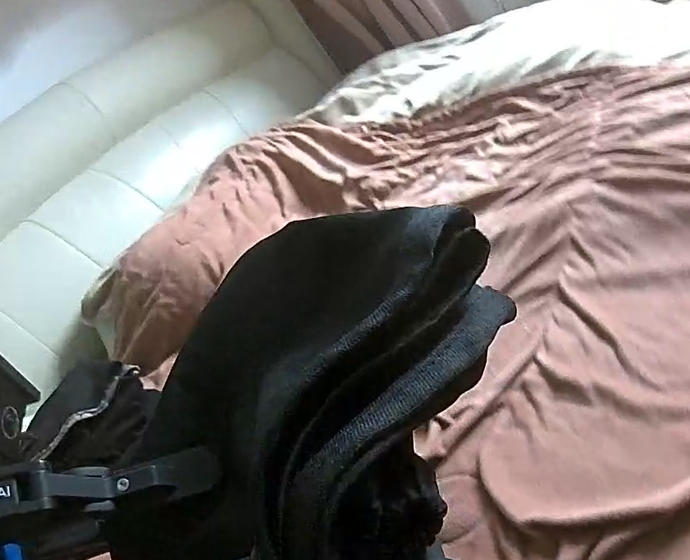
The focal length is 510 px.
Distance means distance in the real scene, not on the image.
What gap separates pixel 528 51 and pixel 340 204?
47.7cm

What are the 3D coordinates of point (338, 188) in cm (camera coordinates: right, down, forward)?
(-0.9, -13.3, 72.9)

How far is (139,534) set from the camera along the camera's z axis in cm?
15.0

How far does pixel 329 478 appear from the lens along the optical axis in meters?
0.082

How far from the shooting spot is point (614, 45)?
72.7 cm

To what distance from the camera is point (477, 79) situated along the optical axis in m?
0.834

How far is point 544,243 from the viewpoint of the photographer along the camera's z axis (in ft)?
1.491

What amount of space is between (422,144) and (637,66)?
0.374m

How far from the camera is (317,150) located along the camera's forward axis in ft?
2.655

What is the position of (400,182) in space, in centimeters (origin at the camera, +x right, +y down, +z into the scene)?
(7.6, -13.7, 69.7)

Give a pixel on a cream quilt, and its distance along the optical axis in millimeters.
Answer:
[598,37], 774 millimeters

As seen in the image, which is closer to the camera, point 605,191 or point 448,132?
point 605,191

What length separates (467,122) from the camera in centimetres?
75.9

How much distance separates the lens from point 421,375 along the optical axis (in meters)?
0.090

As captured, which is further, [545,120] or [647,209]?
[545,120]

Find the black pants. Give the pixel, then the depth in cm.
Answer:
[352, 414], 9.0 cm

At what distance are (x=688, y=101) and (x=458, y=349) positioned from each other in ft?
2.105

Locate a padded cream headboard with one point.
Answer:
(40,201)

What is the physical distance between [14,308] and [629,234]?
111.7 centimetres
